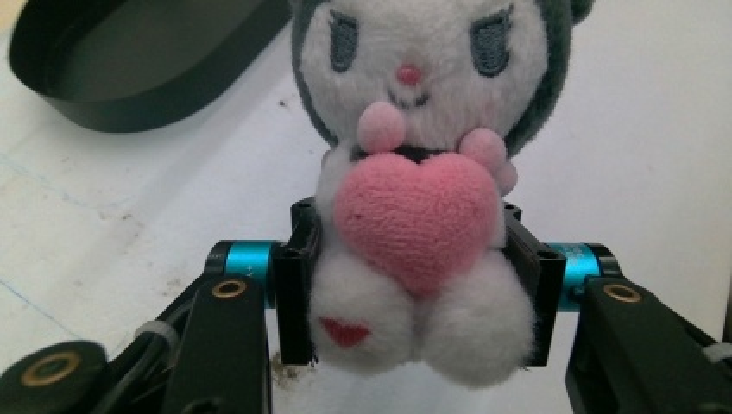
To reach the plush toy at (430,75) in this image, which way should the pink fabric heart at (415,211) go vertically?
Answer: up
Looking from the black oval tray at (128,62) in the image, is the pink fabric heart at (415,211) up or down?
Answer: down
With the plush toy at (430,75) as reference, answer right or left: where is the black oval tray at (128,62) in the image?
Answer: left
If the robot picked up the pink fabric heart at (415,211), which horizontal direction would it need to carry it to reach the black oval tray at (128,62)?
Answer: left
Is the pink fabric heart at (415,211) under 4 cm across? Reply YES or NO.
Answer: YES
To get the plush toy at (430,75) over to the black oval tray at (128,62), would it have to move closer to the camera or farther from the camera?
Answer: farther
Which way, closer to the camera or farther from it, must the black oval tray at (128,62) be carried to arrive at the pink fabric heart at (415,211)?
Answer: closer
